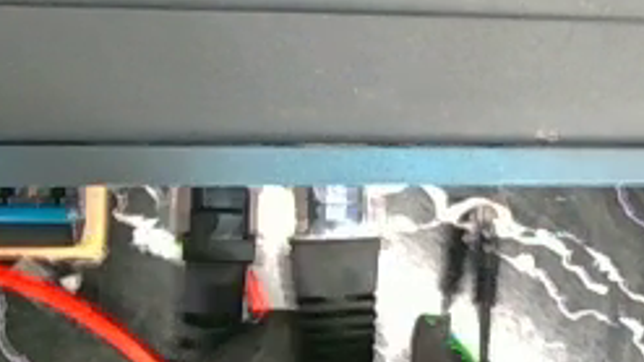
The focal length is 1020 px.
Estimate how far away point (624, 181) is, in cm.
13.1
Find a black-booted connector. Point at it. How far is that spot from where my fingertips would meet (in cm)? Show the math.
Where the fingertips would meet: pixel (348, 328), depth ≈ 14.9 cm
Black-booted connector: pixel (337, 266), depth ≈ 13.5 cm
Ahead = object depth − fingertip depth = 13.5 − 14.9 = -1.4 cm
Right of the fingertips ≈ -0.1 cm
Down from the fingertips ≈ -1.0 cm
Distance = √(ahead² + right² + down²) = √((-1.4)² + (-0.1)² + (-1.0)²) = 1.7 cm
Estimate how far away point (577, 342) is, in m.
0.456
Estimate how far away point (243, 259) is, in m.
0.135
